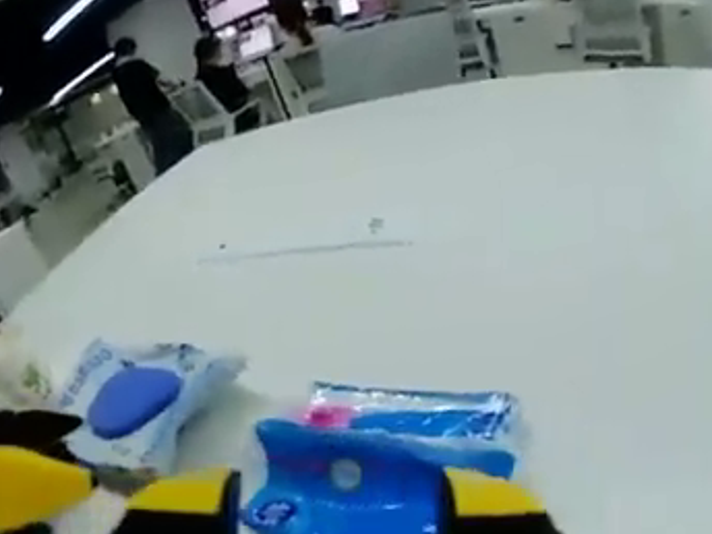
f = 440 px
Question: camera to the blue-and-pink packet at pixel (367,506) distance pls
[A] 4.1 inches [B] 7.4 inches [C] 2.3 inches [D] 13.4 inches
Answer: B

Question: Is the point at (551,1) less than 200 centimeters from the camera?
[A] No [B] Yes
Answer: A

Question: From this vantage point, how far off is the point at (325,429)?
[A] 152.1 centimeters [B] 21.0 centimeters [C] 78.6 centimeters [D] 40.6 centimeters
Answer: B

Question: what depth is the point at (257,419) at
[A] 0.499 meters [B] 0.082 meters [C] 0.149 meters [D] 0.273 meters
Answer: D

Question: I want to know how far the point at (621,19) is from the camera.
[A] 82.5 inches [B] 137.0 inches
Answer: A

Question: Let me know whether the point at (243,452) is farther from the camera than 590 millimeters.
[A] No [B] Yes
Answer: A

